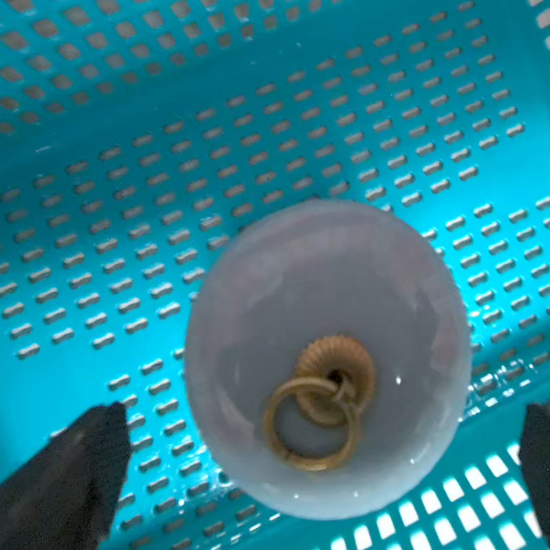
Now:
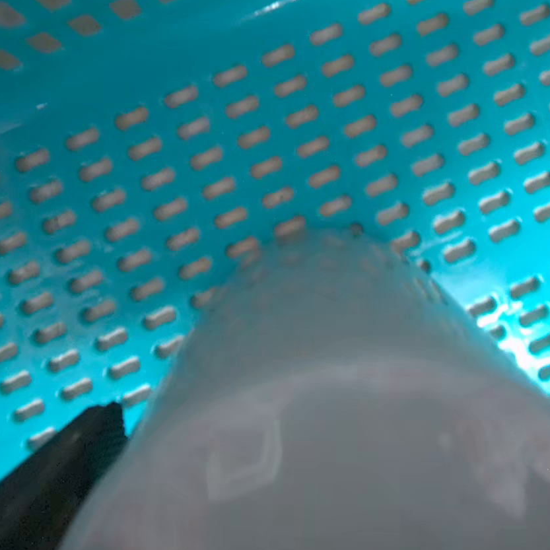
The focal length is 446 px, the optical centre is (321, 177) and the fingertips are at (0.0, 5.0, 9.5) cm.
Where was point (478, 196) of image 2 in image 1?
[394, 177]
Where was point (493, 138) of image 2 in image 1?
[402, 140]
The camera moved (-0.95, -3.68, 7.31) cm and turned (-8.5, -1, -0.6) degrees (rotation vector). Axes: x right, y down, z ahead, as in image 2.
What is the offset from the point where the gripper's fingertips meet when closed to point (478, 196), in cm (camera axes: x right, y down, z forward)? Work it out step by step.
In image 1: (394, 177)
Lens distortion: small
With the camera's turn undone = (394, 177) rotated by (8.5, 1, 0.6) degrees = (403, 111)
Disparity in y = 111 − 196 = -85 px
Pixels from centre = 111 − 177 = -66 px
Depth = (focal length × move down − pixels from centre × move ahead) / disparity = (446 × (-3.68) − (-66) × 7.31) / (-85) = (-1641.28 − (-482.46)) / (-85) = -1158.82 / (-85) = 13.6 cm
Right of the camera = (x − centre x) × depth / focal length = (478 − 321) × 13.6 / 446 = 4.8 cm
Down from the camera = (y − centre y) × depth / focal length = (196 − 177) × 13.6 / 446 = 0.6 cm
From the fingertips = (right, down, depth) − fingertips = (4.8, 0.6, 13.6) − (0.0, 5.0, 9.5) = (4.8, -4.4, 4.1) cm
If I closed now, would that point be between the fingertips? no
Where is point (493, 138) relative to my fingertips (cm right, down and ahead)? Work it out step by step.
In image 1: (402, 140)
Lens distortion: small
With the camera's turn undone = (402, 140) rotated by (8.5, 1, 0.6) degrees = (413, 73)
Disparity in x = 413 − 493 = -80 px
Pixels from centre = 413 − 321 = 92 px
Depth = (focal length × move right − pixels from centre × move ahead) / disparity = (446 × (-0.95) − 92 × 7.31) / (-80) = (-423.7 − 672.52) / (-80) = -1096.22 / (-80) = 13.7 cm
Right of the camera = (x − centre x) × depth / focal length = (493 − 321) × 13.7 / 446 = 5.3 cm
Down from the camera = (y − centre y) × depth / focal length = (138 − 177) × 13.7 / 446 = -1.2 cm
From the fingertips = (right, down, depth) − fingertips = (5.3, -1.2, 13.7) − (0.0, 5.0, 9.5) = (5.3, -6.2, 4.2) cm
If I closed now, would that point be between the fingertips? no
